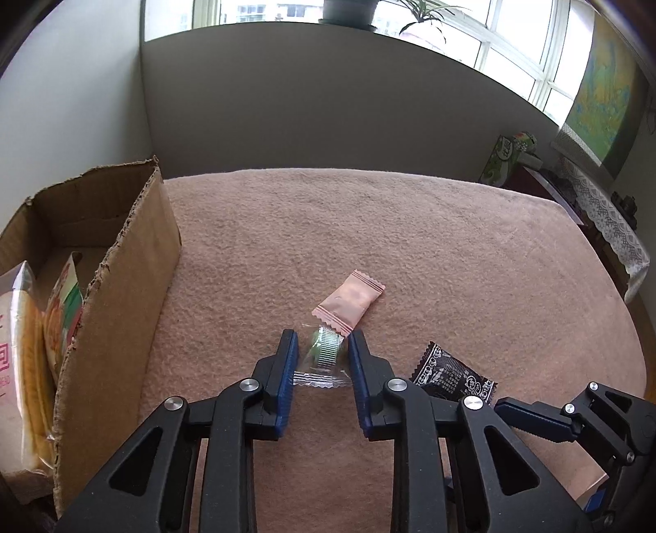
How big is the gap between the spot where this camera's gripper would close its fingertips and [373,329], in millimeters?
29

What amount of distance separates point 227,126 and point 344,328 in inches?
24.08

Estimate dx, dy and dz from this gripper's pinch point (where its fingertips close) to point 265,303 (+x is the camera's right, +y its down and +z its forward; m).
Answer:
(-0.032, -0.018, 0.006)

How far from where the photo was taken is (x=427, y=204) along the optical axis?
0.222 m

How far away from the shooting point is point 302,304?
0.139 metres

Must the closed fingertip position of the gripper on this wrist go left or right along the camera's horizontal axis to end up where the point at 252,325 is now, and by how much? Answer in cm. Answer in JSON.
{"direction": "left", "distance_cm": 3.7}

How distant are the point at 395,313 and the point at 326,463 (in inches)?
3.60

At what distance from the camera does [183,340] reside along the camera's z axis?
11.5cm

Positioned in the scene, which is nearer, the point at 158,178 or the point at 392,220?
the point at 158,178

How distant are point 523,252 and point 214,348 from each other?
28.6 cm

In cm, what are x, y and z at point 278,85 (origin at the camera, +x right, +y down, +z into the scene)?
(-10.7, -44.1, 47.0)

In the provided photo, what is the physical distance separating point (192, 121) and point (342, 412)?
669 millimetres

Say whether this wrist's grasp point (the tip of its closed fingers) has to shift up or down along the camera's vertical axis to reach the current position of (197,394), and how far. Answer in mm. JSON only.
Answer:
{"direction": "down", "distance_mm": 23}

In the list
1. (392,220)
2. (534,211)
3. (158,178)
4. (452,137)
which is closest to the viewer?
(158,178)

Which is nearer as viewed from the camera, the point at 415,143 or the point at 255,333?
the point at 255,333

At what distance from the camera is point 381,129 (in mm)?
612

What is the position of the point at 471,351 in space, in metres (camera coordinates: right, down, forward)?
(0.091, 0.049, 0.131)

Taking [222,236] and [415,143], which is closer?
[222,236]

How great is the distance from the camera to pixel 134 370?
86 millimetres

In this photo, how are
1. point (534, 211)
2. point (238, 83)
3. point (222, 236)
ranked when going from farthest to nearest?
point (238, 83)
point (534, 211)
point (222, 236)

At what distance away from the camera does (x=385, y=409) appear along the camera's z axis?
7.0cm

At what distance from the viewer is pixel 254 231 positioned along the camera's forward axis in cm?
16.9

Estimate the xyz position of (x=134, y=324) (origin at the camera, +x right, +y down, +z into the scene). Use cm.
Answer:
(-8.5, 2.3, 8.9)

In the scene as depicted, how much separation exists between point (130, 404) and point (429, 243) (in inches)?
8.57

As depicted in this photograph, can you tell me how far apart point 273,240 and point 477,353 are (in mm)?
153

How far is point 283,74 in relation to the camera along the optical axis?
0.450m

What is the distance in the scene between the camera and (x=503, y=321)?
0.486 feet
